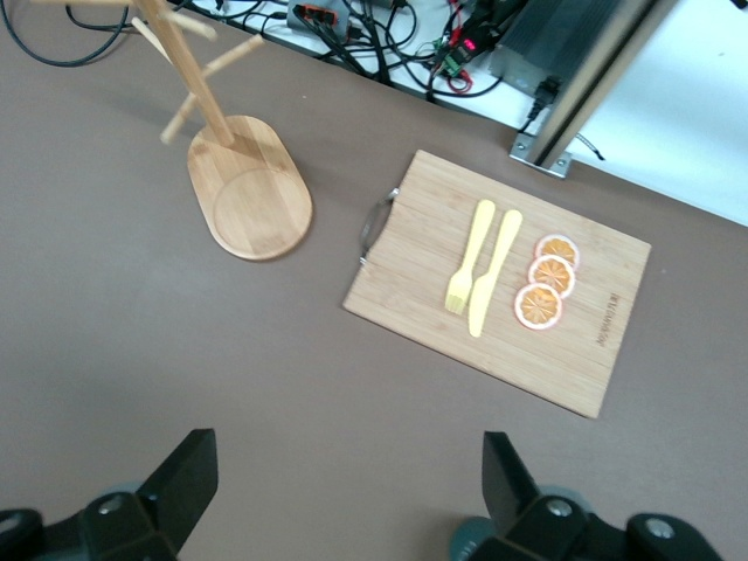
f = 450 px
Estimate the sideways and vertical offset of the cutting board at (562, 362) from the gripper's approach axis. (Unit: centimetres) 23.3 centimetres to the right and 6.4 centimetres down.
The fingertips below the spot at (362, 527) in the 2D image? No.
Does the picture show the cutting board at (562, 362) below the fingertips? No.
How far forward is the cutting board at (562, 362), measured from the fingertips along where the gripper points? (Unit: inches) 14.8 inches.
